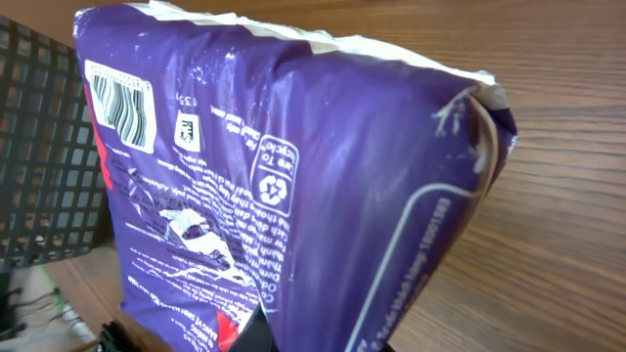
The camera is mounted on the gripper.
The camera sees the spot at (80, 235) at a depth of 55.0 cm.
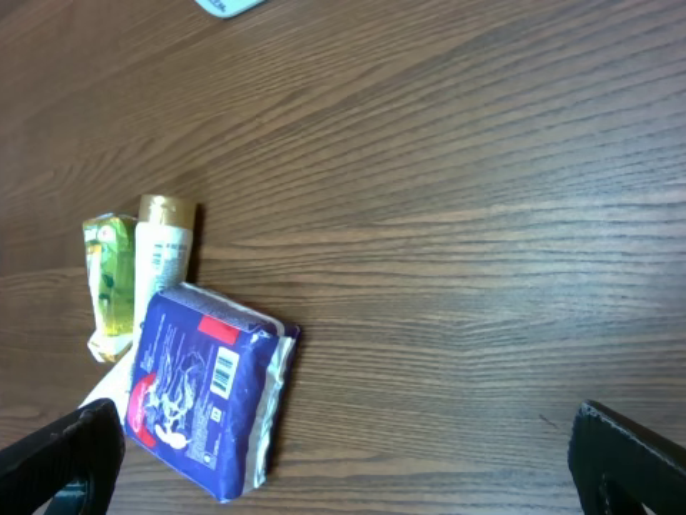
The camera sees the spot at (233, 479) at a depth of 32.7 cm.
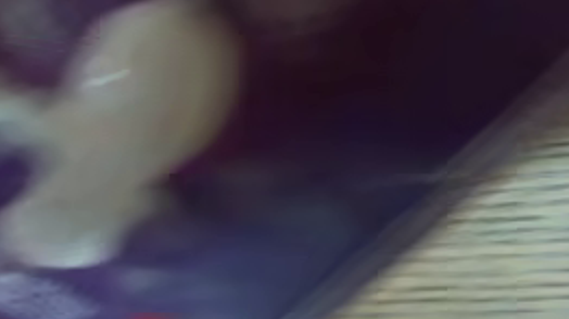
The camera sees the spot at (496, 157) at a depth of 11.5 cm.
